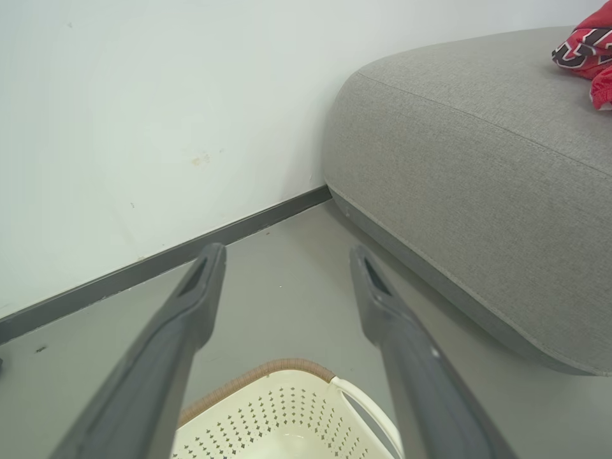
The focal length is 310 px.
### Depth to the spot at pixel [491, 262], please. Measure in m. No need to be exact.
0.42 meters

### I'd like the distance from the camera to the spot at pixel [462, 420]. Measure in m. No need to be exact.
0.07 meters

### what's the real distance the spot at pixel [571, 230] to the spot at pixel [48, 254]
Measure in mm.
709 millimeters

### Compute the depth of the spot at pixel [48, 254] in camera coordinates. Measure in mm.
460 millimeters

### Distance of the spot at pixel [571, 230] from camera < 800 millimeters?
yes

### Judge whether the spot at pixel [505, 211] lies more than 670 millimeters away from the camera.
no

